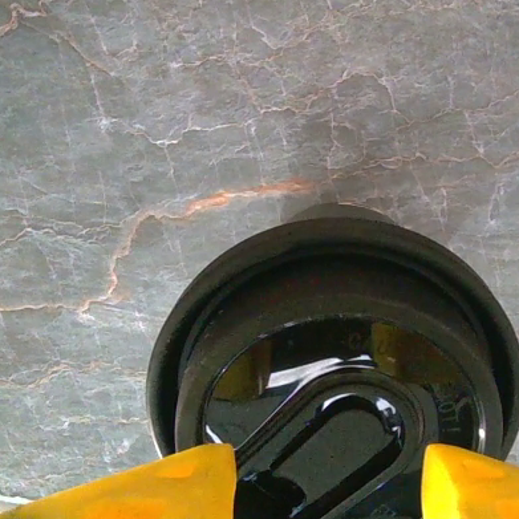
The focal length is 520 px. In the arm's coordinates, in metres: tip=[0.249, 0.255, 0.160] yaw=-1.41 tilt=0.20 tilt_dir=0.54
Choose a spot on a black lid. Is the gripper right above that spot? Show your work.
Black lid: at (339, 360)
Going straight down, the gripper lands at: (336, 419)
Error right in the image ≈ 0.001 m
Error up in the image ≈ 0.013 m
Image right, in the arm's axes = (cos(yaw), sin(yaw)) = (cos(-1.41), sin(-1.41)) = (0.160, -0.987)
Image up, in the arm's axes = (-sin(yaw), cos(yaw)) = (0.987, 0.160)
Move = error right × image right + error up × image up = 0.001 × (0.160, -0.987) + 0.013 × (0.987, 0.160) = (0.013, 0.001) m
New position = tip + move = (0.249, 0.255) + (0.013, 0.001) = (0.262, 0.256) m
Distance to move = √(0.013² + 0.001²) = 0.013 m
Lined up (within 0.02 m)? 0.013 < 0.02, so yes
